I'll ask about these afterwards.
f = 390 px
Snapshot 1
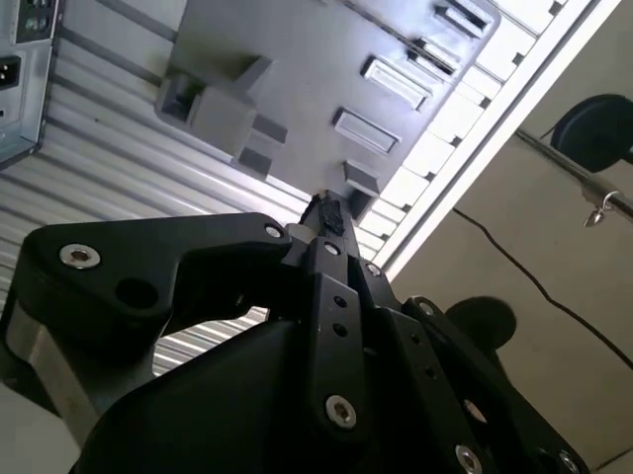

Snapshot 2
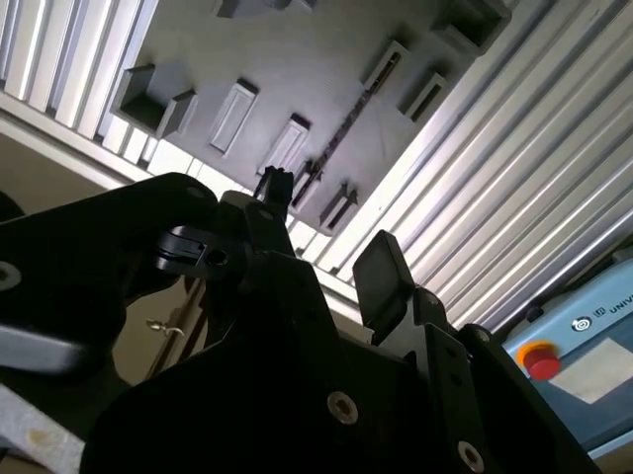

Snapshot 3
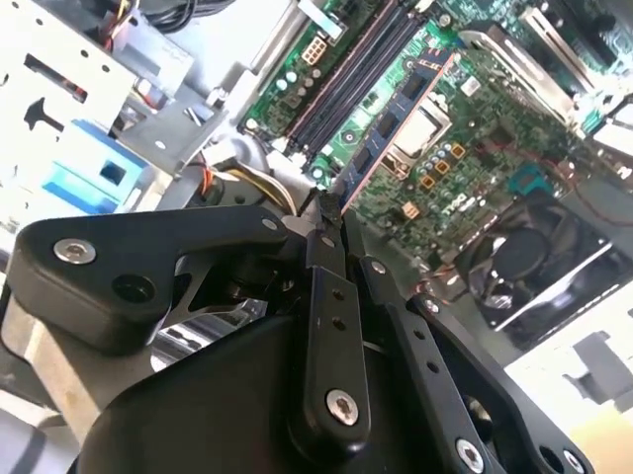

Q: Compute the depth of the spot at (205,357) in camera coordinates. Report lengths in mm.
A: about 68mm
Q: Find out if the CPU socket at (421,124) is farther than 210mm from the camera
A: yes
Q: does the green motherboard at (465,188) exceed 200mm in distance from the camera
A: yes
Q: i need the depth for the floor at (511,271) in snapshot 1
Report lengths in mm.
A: about 1422mm
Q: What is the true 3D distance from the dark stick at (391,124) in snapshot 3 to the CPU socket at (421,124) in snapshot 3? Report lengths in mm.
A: about 200mm
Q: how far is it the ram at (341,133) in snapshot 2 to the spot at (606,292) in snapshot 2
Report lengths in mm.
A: about 262mm
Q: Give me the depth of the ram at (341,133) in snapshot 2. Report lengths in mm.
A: about 307mm
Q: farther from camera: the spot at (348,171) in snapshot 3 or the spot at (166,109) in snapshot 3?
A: the spot at (166,109) in snapshot 3
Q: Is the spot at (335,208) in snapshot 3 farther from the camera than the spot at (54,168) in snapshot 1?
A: no
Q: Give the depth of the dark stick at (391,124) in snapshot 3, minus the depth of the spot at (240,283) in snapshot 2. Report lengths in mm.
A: 51mm
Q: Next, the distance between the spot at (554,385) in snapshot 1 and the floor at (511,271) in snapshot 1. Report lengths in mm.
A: about 776mm
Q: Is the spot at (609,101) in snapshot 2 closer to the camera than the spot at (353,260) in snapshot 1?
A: no
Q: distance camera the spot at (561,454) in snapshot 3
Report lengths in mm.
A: about 77mm
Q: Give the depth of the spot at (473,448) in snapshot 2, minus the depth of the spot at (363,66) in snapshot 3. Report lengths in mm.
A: -244mm
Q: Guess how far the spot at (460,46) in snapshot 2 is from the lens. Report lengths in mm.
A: about 275mm
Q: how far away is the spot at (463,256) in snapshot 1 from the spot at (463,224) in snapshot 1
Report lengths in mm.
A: about 135mm
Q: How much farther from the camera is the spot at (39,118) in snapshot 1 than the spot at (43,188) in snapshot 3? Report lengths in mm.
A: 140mm
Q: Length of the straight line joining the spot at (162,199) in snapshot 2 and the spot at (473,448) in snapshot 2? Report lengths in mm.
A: about 83mm
